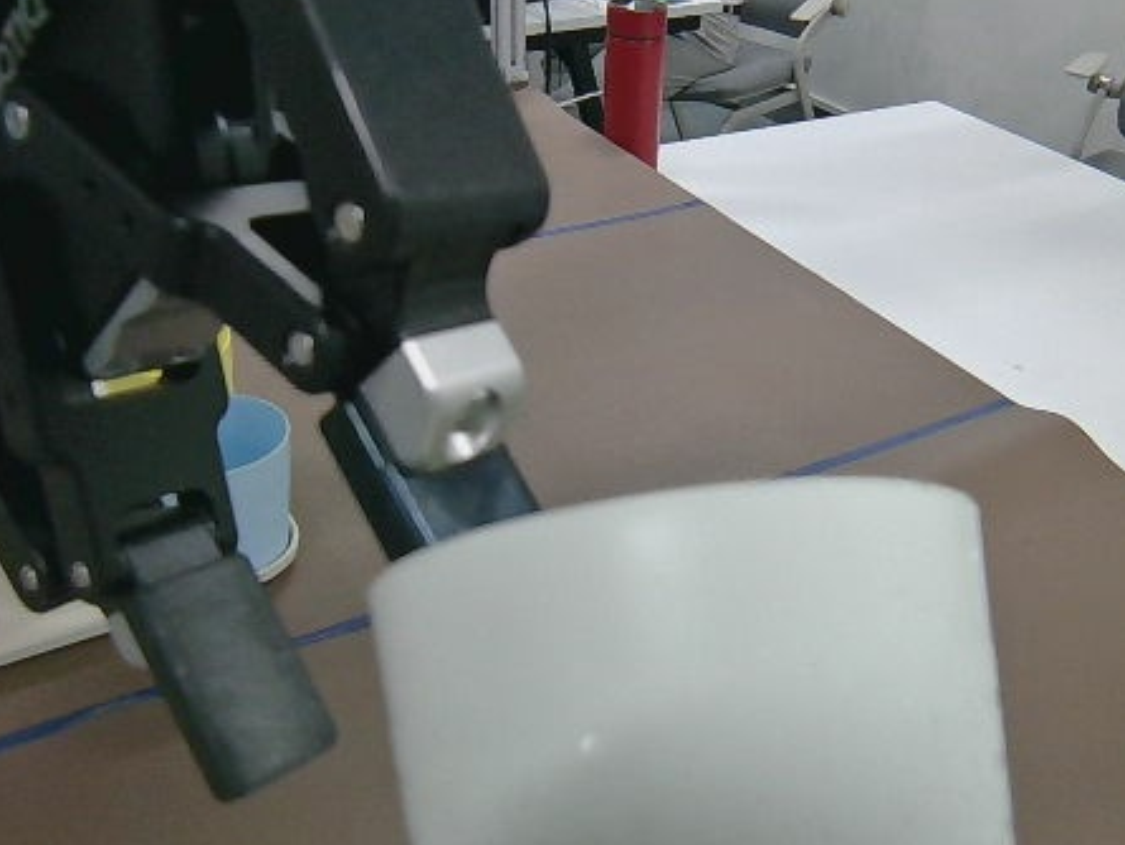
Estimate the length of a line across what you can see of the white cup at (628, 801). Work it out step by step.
Actual span ≈ 6.6 cm
Opposite edges: (410, 824), (1004, 763)
Apparent span = √((1004 − 410)² + (824 − 763)²) = 597 px
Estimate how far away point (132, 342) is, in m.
0.203
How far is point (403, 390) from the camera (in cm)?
17.2
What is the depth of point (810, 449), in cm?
77.9
